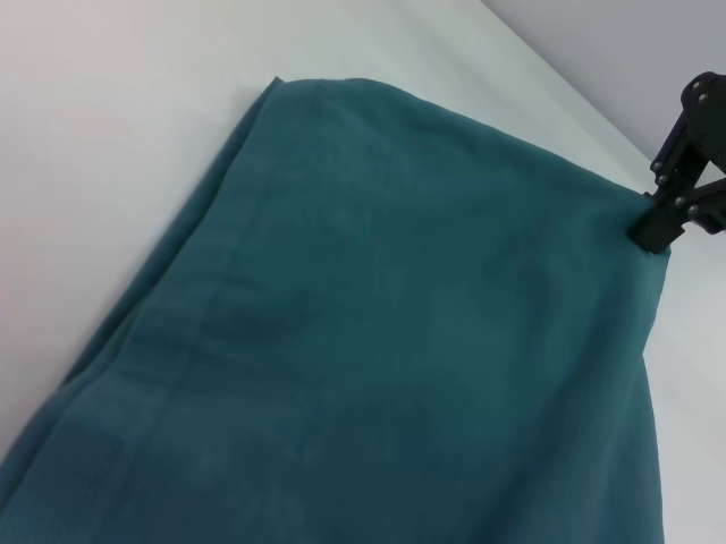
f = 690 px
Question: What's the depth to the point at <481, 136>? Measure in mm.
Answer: The depth is 423mm.

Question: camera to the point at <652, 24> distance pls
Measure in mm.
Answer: Looks like 619mm.

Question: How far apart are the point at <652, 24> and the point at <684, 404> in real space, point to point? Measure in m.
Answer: My estimate is 0.376m.

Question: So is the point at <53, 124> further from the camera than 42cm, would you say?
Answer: no

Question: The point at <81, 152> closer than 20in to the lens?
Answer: yes

